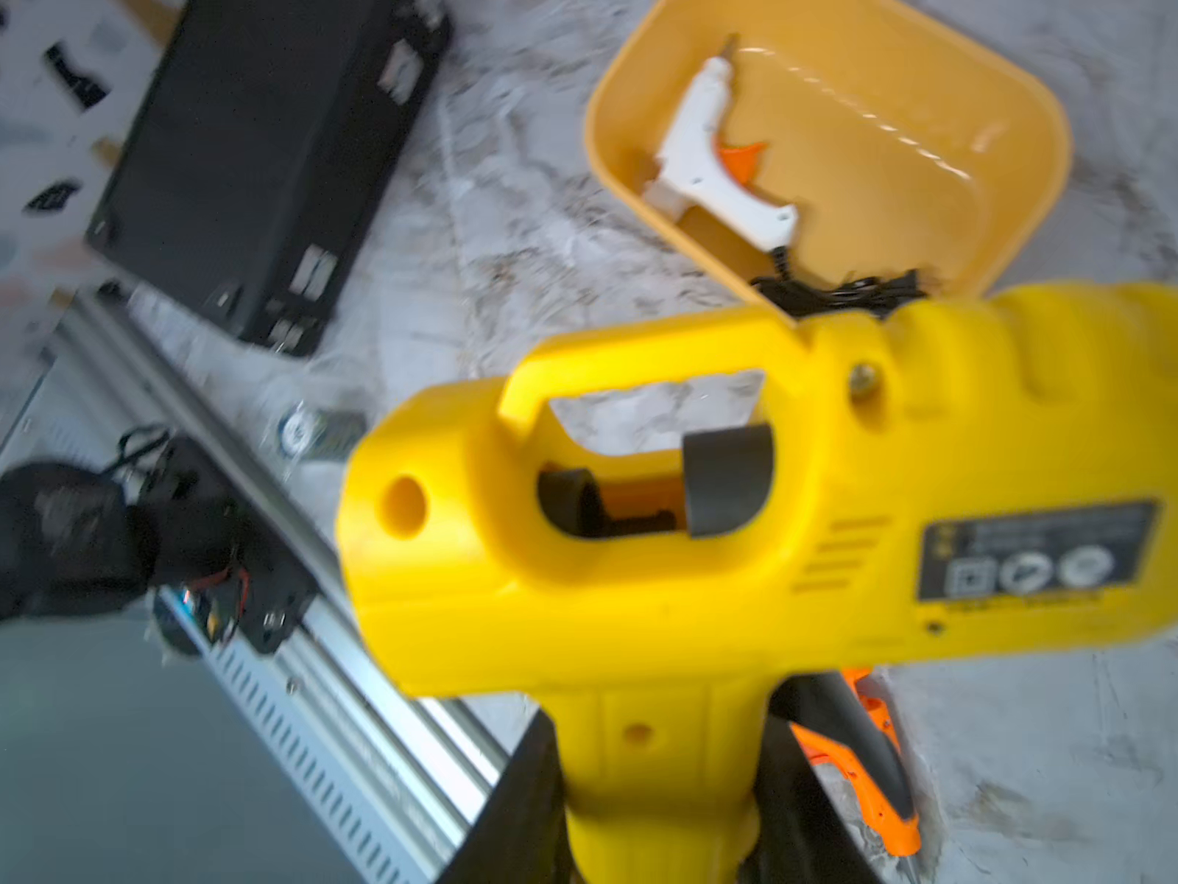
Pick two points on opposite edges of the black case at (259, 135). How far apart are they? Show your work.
True span: about 20.5 cm
Edge pixels: (150, 88), (383, 188)
Apparent span = sqrt((383 - 150)^2 + (188 - 88)^2) = 254 px
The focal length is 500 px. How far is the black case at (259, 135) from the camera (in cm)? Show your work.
Distance = focal length * true span / apparent span = 500 * 20.5 / 254 = 40.4 cm
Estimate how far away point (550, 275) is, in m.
0.370
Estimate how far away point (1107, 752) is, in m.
0.262
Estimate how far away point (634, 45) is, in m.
0.298
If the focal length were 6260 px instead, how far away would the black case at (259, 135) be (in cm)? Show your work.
Distance = focal length * true span / apparent span = 6260 * 20.5 / 254 = 505.2 cm
